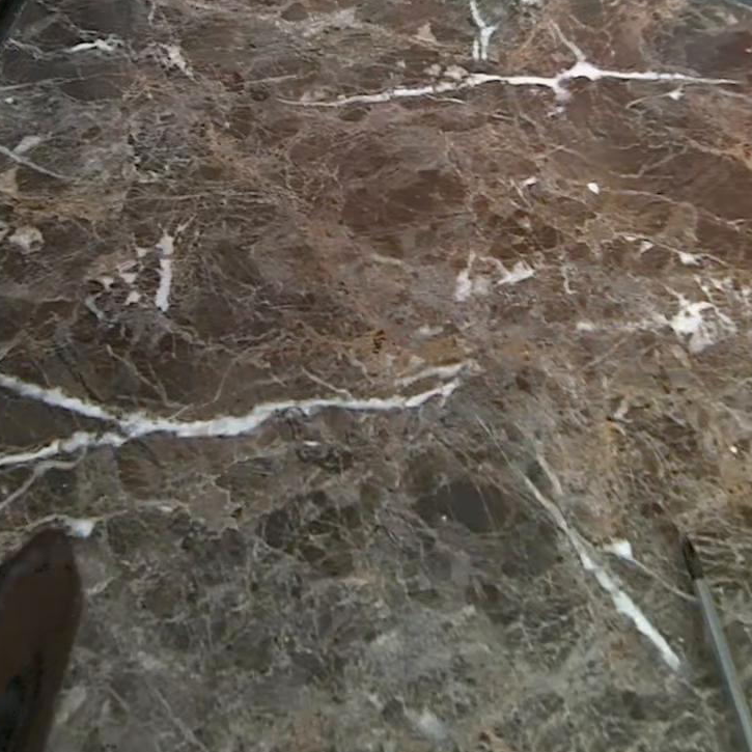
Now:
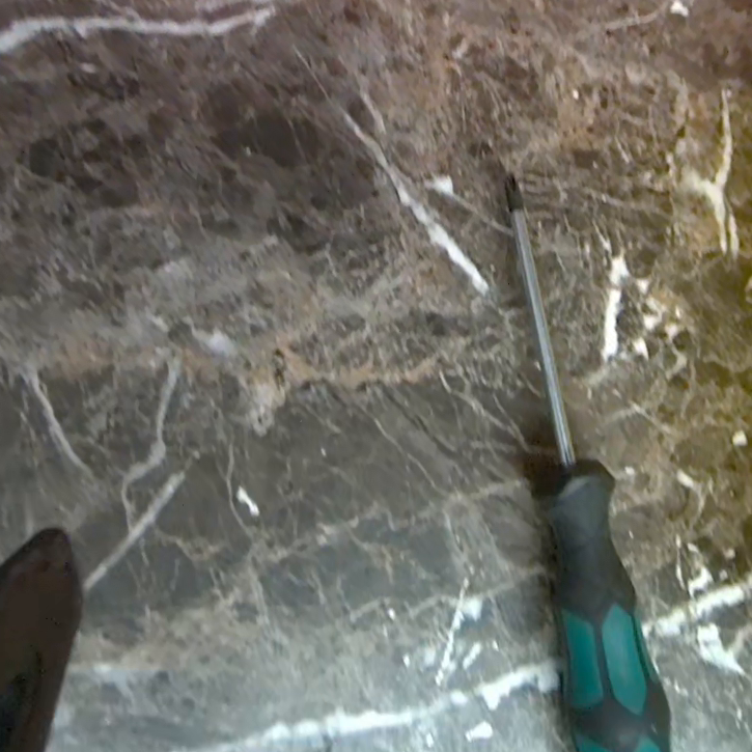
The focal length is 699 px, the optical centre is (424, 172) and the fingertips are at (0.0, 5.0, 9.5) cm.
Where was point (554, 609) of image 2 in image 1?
out of view
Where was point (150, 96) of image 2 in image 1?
[361, 468]
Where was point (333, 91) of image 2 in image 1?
[513, 456]
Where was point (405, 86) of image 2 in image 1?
[575, 448]
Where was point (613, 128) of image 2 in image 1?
out of view
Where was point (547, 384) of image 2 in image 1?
out of view
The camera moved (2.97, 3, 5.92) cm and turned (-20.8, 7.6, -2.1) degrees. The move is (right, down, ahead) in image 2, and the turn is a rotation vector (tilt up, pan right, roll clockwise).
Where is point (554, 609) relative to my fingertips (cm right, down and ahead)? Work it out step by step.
Match in image 1: out of view, so can't triangulate
Estimated depth ≈ 23.5 cm
Right of the camera ≈ 4.4 cm
Down from the camera ≈ 13.8 cm
Offset = (right, down, depth) - fingertips = (4.4, 13.8, 23.5) - (0.0, 5.0, 9.5) = (4.4, 8.8, 14.0) cm
If I closed now, would that point be between the fingertips? no
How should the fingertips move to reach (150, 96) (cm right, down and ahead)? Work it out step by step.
Match in image 1: (361, 468)
Lens distortion: small
Without the rotation = (361, 468) rotated by (20.8, -7.6, 2.1) degrees = (268, 197)
Disparity in x = 268 - 150 = 118 px
Pixels from centre = 268 - 424 = -156 px
Depth = (focal length × move right - pixels from centre × move ahead) / disparity = (699 × 2.97 - (-156) × 5.92) / 118 = (2076.03 - (-923.52)) / 118 = 2999.55 / 118 = 25.4 cm
Right of the camera ≈ -10.0 cm
Down from the camera ≈ -2.6 cm
Offset = (right, down, depth) - fingertips = (-10.0, -2.6, 25.4) - (0.0, 5.0, 9.5) = (-10.0, -7.6, 15.9) cm
If I closed now, would that point be between the fingertips? no
